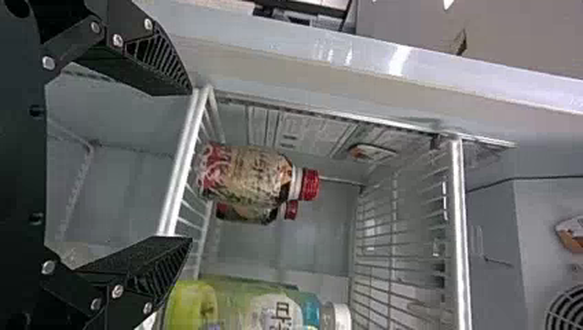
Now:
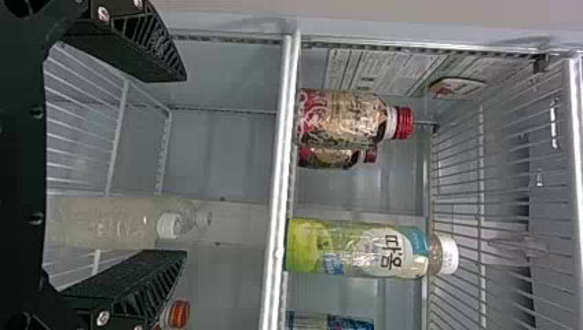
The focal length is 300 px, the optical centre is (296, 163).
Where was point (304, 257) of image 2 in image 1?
[184, 325]
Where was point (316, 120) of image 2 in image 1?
[218, 175]
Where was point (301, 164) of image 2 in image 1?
[219, 216]
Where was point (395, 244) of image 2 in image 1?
[285, 312]
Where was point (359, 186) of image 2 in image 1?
[288, 242]
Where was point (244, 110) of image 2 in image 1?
[174, 154]
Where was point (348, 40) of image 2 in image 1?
[261, 100]
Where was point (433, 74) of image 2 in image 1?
[349, 140]
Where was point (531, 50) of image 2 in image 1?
[426, 129]
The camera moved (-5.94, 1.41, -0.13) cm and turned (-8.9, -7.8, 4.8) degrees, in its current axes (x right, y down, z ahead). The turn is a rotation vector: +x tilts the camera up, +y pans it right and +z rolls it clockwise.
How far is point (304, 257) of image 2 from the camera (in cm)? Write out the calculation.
Same point in image 1: (184, 325)
Lens distortion: small
With the camera's turn undone = (184, 325) rotated by (8.9, 7.8, -4.8) degrees = (245, 271)
Disparity in x = 245 - 304 = -59 px
Pixels from centre = 245 - 296 = -51 px
Depth = (focal length * move right - pixels from centre * move ahead) / disparity = (300 * (-5.94) - (-51) * (-0.13)) / (-59) = (-1782 - 6.63) / (-59) = -1788.63 / (-59) = 30.3 cm
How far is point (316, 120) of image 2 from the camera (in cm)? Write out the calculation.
Same point in image 1: (218, 175)
Lens distortion: small
With the camera's turn undone = (218, 175) rotated by (8.9, 7.8, -4.8) degrees = (259, 133)
Disparity in x = 259 - 316 = -57 px
Pixels from centre = 259 - 296 = -37 px
Depth = (focal length * move right - pixels from centre * move ahead) / disparity = (300 * (-5.94) - (-37) * (-0.13)) / (-57) = (-1782 - 4.81) / (-57) = -1786.81 / (-57) = 31.3 cm
